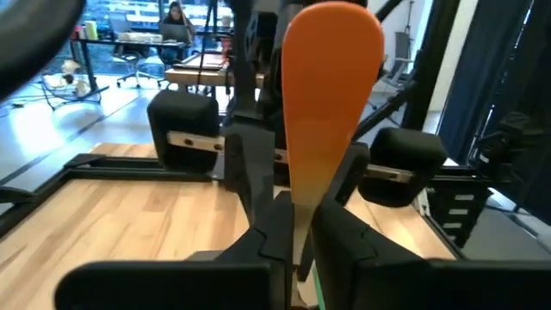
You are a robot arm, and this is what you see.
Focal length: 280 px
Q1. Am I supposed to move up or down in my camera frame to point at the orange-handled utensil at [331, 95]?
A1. up

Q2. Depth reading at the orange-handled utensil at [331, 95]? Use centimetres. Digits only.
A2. 7.1

